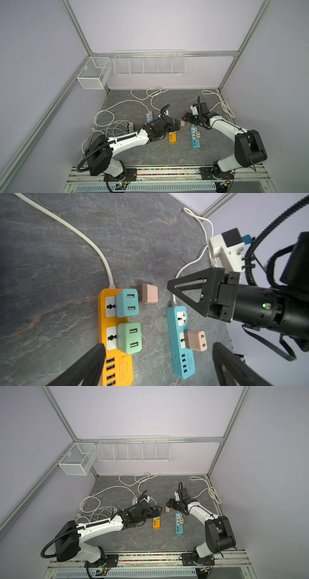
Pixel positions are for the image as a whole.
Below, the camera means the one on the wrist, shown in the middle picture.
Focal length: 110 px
Should you shift left or right to be lined up with the teal adapter seen at [127, 303]? Answer in JSON.
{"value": "left"}
Distance from the jaw tips to the teal adapter seen at [127, 303] along the approach axis? (Unit: centimetres) Round it. Answer in JSON.
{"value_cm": 8}
Determine the axial distance between the fingertips and the green adapter seen at [129, 337]. (Unit: centimetres) Round it. Answer in JSON.
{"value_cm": 5}
How far left or right of the fingertips is the green adapter seen at [129, 337]? (Unit: centimetres) Round it. Answer in JSON. Count left as positive.
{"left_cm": 4}
